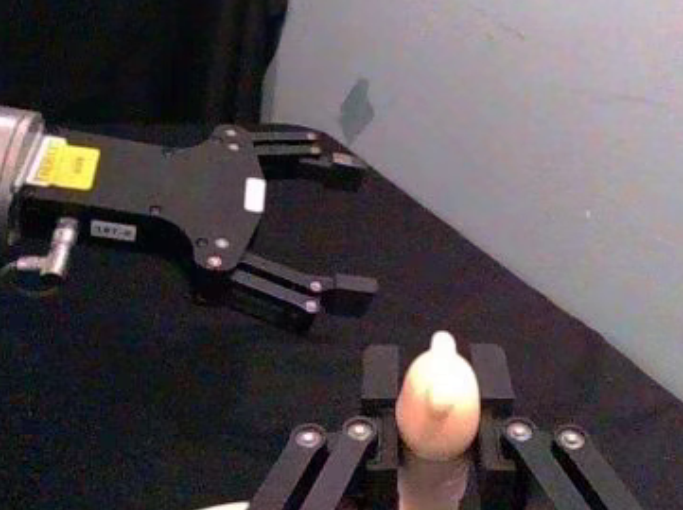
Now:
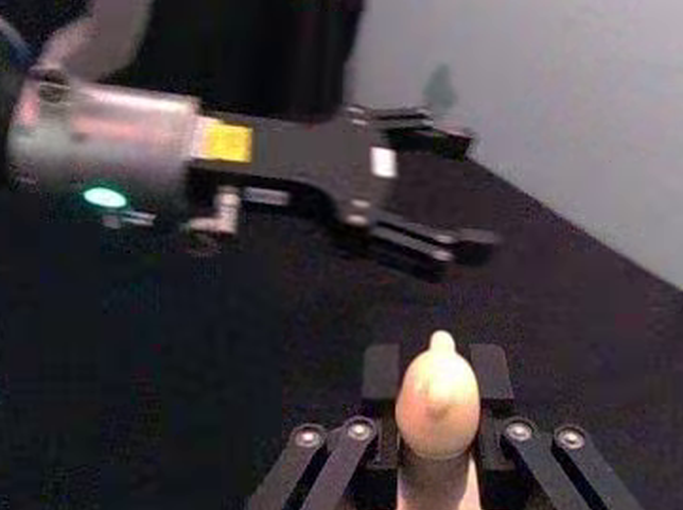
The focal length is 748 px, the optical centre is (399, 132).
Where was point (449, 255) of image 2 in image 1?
[317, 306]
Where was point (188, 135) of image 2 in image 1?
[17, 156]
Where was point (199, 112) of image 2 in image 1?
[36, 129]
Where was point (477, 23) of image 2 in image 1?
[398, 37]
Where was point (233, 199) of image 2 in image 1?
[69, 234]
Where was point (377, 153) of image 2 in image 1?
[249, 184]
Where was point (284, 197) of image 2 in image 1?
[133, 232]
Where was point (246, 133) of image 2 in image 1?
[94, 156]
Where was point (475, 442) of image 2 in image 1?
on the gripper
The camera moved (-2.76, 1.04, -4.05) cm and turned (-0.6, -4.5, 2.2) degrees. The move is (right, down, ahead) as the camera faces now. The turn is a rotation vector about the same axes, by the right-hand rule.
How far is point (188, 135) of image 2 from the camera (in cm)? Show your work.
In image 1: (17, 156)
Lens distortion: small
With the camera's turn undone = (17, 156) rotated by (0.6, 4.5, -2.2) degrees = (89, 160)
Disparity in x = 89 - 188 = -99 px
Pixels from centre = 89 - 399 = -310 px
Depth = (focal length × move right - pixels from centre × move ahead) / disparity = (748 × (-2.76) - (-310) × (-4.05)) / (-99) = (-2064.48 - 1255.5) / (-99) = -3319.98 / (-99) = 33.5 cm
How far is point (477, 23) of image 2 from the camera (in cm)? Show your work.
In image 1: (398, 37)
Lens distortion: small
With the camera's turn undone = (398, 37) rotated by (0.6, 4.5, -2.2) degrees = (453, 28)
Disparity in x = 453 - 477 = -24 px
Pixels from centre = 453 - 399 = 54 px
Depth = (focal length × move right - pixels from centre × move ahead) / disparity = (748 × (-2.76) - 54 × (-4.05)) / (-24) = (-2064.48 - (-218.7)) / (-24) = -1845.78 / (-24) = 76.9 cm
